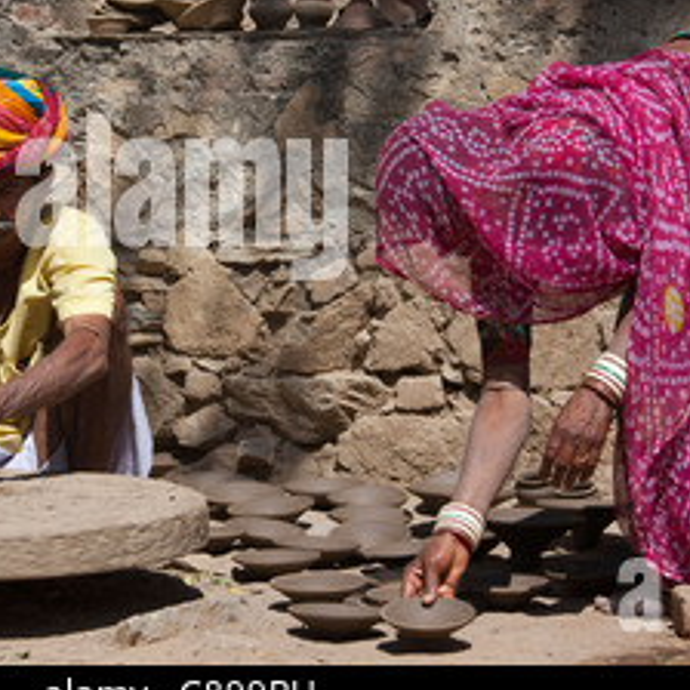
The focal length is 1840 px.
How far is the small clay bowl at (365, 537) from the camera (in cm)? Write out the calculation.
Edges: (332, 535), (408, 530)
Real span: about 19.1 cm
Span in the image = sqrt((408 - 332)^2 + (535 - 530)^2) = 76 px
Depth = focal length * real span / span in the image = 1840 * 19.1 / 76 = 462.4 cm
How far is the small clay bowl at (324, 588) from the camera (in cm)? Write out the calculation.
Edges: (270, 586), (368, 582)
Real span: about 21.3 cm
Span in the image = sqrt((368 - 270)^2 + (586 - 582)^2) = 98 px
Depth = focal length * real span / span in the image = 1840 * 21.3 / 98 = 399.9 cm
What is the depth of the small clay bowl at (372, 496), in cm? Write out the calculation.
Edges: (329, 495), (406, 496)
Real span: about 21.2 cm
Span in the image = sqrt((406 - 329)^2 + (496 - 495)^2) = 77 px
Depth = focal length * real span / span in the image = 1840 * 21.2 / 77 = 506.6 cm
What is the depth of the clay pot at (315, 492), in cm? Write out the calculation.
Edges: (282, 486), (353, 485)
Real span: about 20.0 cm
Span in the image = sqrt((353 - 282)^2 + (486 - 485)^2) = 71 px
Depth = focal length * real span / span in the image = 1840 * 20.0 / 71 = 518.3 cm
